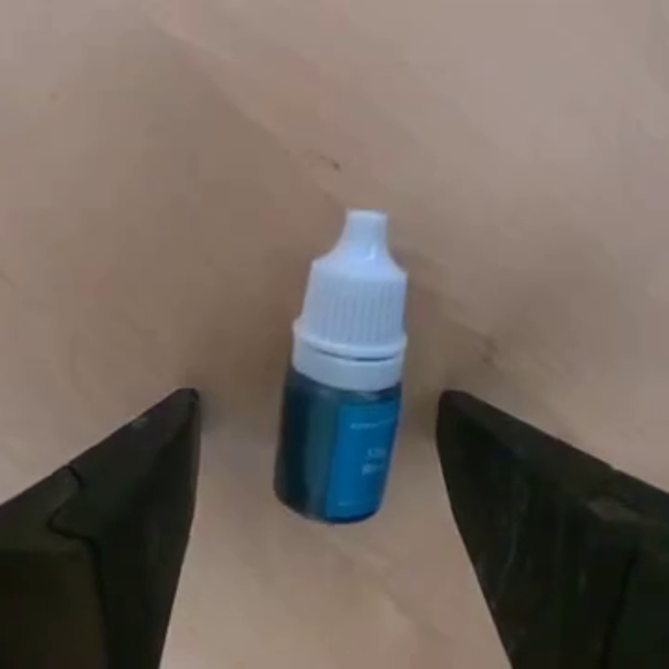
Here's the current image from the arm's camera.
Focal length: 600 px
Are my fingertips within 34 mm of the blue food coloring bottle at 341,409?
Yes
